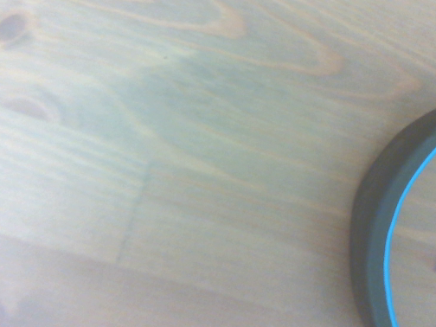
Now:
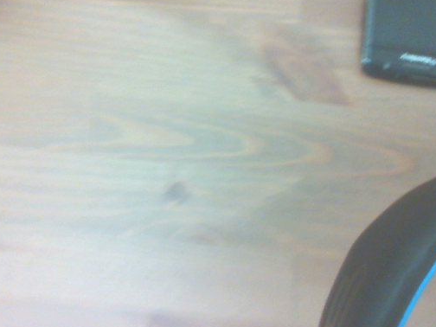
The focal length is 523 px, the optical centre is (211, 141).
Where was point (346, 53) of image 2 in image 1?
out of view
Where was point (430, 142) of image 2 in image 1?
[369, 40]
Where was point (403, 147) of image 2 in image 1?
[336, 39]
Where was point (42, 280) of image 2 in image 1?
out of view
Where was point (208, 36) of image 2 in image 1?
out of view
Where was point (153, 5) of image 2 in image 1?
out of view
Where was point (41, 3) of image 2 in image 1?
out of view
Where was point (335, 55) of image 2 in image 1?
out of view
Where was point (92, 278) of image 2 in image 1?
out of view
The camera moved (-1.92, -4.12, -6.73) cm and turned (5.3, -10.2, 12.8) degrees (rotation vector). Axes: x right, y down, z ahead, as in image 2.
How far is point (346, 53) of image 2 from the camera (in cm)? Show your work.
In image 1: out of view, so can't triangulate
Estimated depth ≈ 28.7 cm
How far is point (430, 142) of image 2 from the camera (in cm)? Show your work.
In image 1: (369, 40)
Lens distortion: small
Without the rotation = (369, 40) rotated by (-5.3, 10.2, -12.8) degrees = (450, 39)
Disparity in y = 39 − 142 = -103 px
Pixels from centre = 39 − 141 = -102 px
Depth = (focal length × move down − pixels from centre × move ahead) / disparity = (523 × (-4.12) − (-102) × (-6.73)) / (-103) = (-2154.76 − 686.46) / (-103) = -2841.22 / (-103) = 27.6 cm
